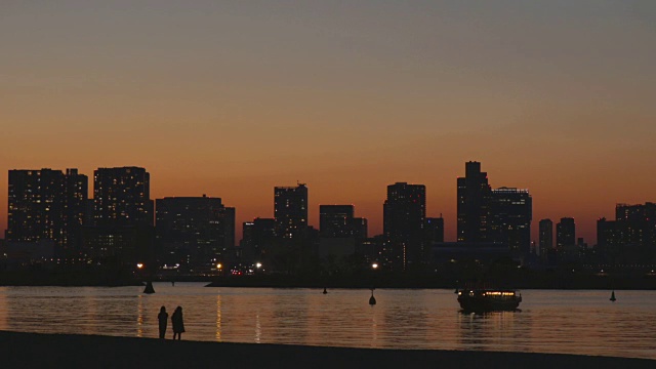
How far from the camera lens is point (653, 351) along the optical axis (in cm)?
7419

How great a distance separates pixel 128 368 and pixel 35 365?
3.65 m

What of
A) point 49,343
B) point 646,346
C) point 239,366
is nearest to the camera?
point 239,366

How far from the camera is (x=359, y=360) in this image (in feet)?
146

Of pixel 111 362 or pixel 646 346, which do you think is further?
pixel 646 346

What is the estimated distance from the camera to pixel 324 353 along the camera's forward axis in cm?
4697

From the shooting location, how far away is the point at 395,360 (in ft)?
146

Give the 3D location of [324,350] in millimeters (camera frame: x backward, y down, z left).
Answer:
(-48406, 7299, 158)

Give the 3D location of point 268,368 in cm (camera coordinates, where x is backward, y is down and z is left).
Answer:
(-4134, 693, 226)

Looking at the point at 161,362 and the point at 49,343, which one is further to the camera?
the point at 49,343

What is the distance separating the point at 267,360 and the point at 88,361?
23.1ft

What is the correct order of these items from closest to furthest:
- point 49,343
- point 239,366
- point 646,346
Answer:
point 239,366
point 49,343
point 646,346

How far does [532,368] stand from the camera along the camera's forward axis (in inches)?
1655

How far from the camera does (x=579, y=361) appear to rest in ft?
147

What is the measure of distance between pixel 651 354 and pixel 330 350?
30.7 m

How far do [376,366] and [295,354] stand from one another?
5351 millimetres

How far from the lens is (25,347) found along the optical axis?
48.8 metres

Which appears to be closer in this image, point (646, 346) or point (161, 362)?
point (161, 362)

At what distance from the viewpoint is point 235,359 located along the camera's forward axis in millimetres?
44812

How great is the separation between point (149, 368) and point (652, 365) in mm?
19210

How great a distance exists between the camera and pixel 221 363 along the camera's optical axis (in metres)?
43.0

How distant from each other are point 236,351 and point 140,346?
4.71 m

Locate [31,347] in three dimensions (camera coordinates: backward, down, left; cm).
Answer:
(-4888, 728, 1321)
